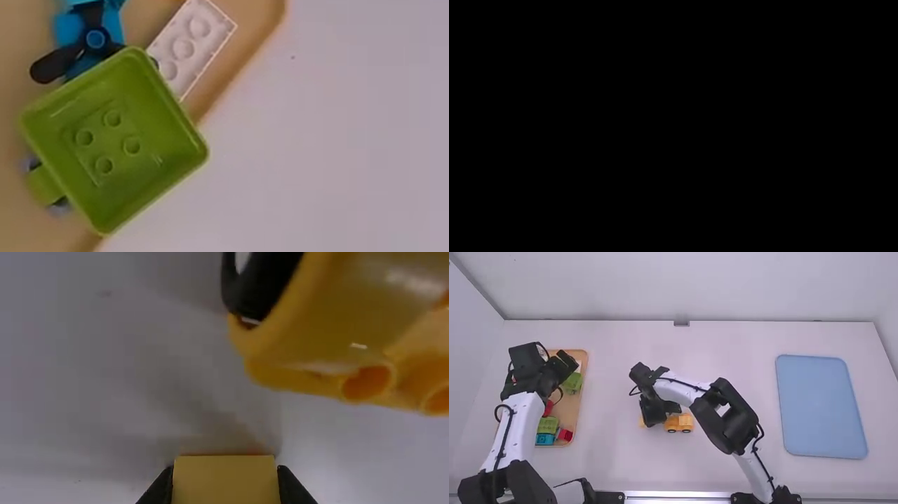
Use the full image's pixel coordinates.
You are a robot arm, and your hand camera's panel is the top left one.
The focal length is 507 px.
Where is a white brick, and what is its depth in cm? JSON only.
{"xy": [193, 44], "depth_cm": 28.3}
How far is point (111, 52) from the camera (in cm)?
24.9
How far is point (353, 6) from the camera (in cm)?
35.0
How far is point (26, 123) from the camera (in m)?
0.215
